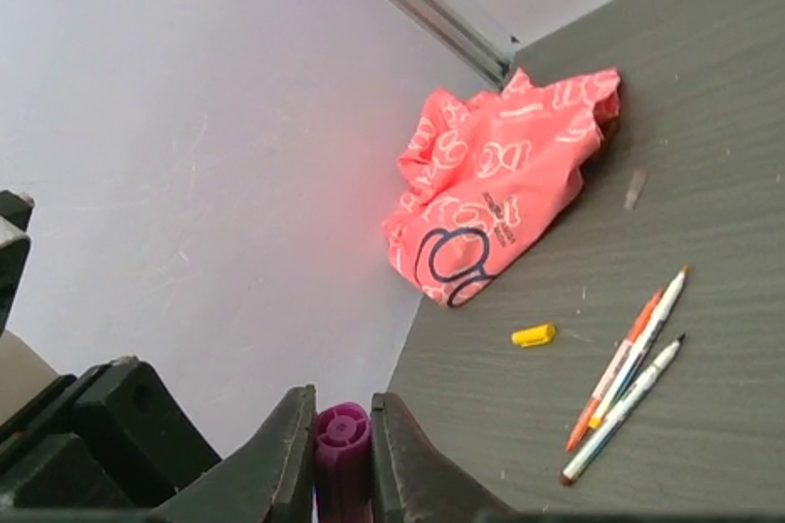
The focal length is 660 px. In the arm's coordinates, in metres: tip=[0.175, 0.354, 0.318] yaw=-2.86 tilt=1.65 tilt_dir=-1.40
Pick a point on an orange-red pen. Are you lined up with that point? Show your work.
Orange-red pen: pixel (580, 429)
Spot straight below the gripper: right of the image
Error right in the image ≈ -0.118 m
Error up in the image ≈ 0.209 m
Image right, in the arm's axes = (cos(yaw), sin(yaw)) = (cos(-2.86), sin(-2.86)) = (-0.961, -0.278)
Image up, in the arm's axes = (-sin(yaw), cos(yaw)) = (0.278, -0.961)
Move = error right · image right + error up · image up = -0.118 · (-0.961, -0.278) + 0.209 · (0.278, -0.961) = (0.171, -0.168) m
New position = tip + move = (0.175, 0.354) + (0.171, -0.168) = (0.346, 0.186) m
Distance to move = √(0.171² + (-0.168)²) = 0.240 m
Lined up (within 0.02 m)? 0.240 ≥ 0.02, so no
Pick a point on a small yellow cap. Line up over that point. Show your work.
Small yellow cap: pixel (542, 335)
Spot straight below the gripper: right of the image
Error right in the image ≈ -0.122 m
Error up in the image ≈ 0.311 m
Image right, in the arm's axes = (cos(yaw), sin(yaw)) = (cos(-2.86), sin(-2.86)) = (-0.961, -0.278)
Image up, in the arm's axes = (-sin(yaw), cos(yaw)) = (0.278, -0.961)
Move = error right · image right + error up · image up = -0.122 · (-0.961, -0.278) + 0.311 · (0.278, -0.961) = (0.204, -0.265) m
New position = tip + move = (0.175, 0.354) + (0.204, -0.265) = (0.379, 0.089) m
Distance to move = √(0.204² + (-0.265)²) = 0.334 m
Lined up to begin with (within 0.02 m)? 0.334 ≥ 0.02, so no
